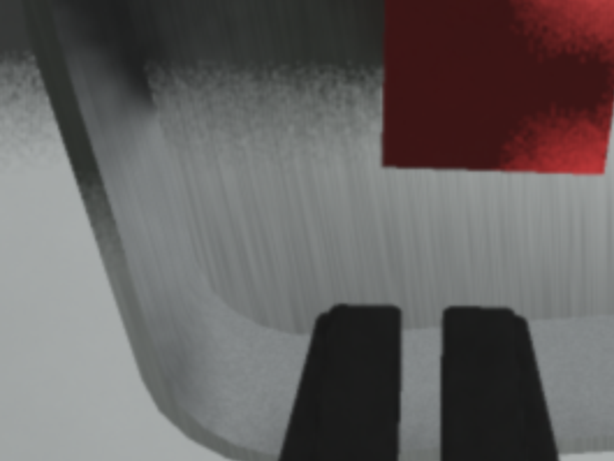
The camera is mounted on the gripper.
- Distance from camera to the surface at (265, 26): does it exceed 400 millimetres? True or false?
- false
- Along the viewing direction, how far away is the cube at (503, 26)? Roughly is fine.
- 168 millimetres
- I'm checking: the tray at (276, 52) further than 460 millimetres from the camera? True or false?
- false
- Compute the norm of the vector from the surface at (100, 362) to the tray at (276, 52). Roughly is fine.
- 99 millimetres
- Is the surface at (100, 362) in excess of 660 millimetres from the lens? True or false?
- false
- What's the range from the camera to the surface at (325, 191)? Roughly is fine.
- 236 millimetres
